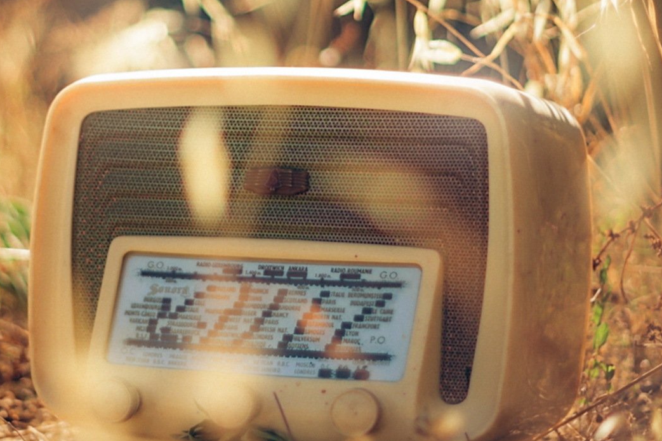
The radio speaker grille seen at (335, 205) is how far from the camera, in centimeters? 101.4 cm
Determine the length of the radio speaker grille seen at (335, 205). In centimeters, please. 23.8 cm
